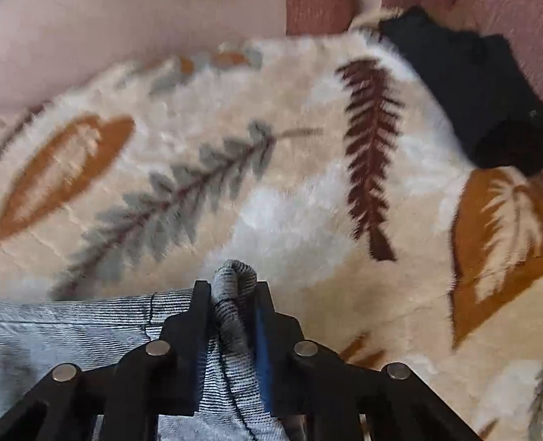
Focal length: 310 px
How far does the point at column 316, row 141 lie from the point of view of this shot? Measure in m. 0.225 m
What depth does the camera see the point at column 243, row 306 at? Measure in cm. 11.0 cm
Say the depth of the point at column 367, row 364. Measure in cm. 15.7 cm
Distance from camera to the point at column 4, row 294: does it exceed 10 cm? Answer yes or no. Yes
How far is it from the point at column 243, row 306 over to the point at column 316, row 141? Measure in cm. 15.3 cm
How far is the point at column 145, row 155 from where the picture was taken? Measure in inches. 8.9 in
